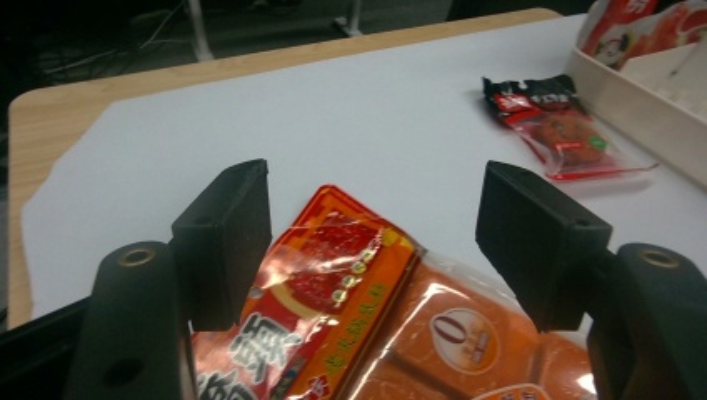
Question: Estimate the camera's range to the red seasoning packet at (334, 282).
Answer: 0.221 m.

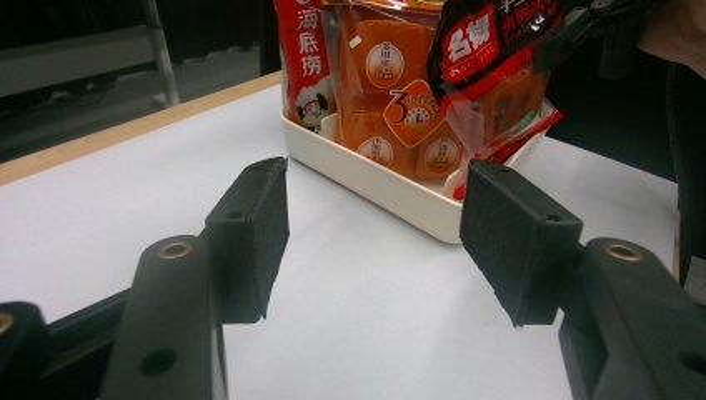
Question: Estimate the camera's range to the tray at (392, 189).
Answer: 0.310 m.

